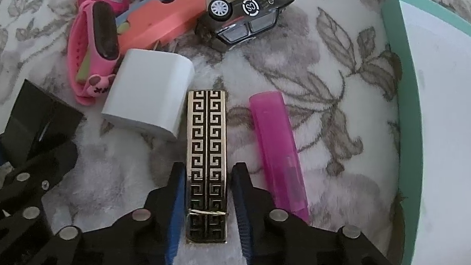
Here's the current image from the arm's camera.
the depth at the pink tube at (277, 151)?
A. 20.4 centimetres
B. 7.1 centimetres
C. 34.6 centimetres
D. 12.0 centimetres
D.
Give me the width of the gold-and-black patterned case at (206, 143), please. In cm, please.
1.9 centimetres
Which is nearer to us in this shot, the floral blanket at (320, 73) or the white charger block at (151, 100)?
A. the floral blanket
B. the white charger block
B.
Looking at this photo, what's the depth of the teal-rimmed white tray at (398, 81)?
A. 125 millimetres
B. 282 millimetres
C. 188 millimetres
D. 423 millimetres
A.
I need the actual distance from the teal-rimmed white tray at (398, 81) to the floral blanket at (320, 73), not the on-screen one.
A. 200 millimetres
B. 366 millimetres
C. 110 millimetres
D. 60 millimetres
D.
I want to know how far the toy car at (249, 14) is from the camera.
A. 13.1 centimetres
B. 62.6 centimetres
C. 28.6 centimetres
A.
